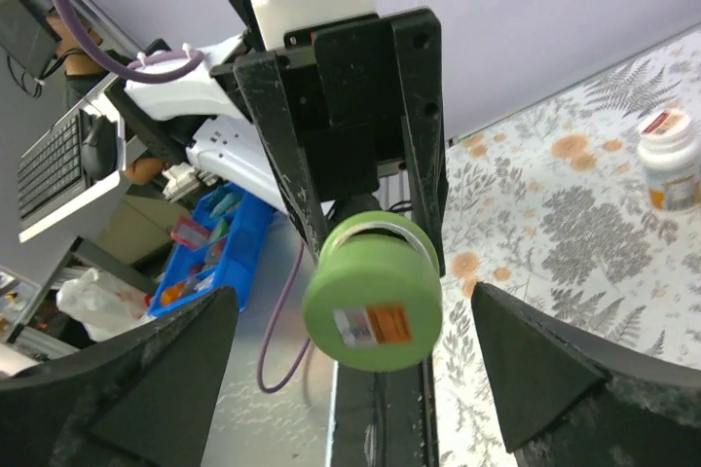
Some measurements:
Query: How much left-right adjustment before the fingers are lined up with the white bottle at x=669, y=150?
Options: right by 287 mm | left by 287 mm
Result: right by 287 mm
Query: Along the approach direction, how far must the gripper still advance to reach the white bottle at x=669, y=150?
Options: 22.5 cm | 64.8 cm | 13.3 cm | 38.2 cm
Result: 22.5 cm
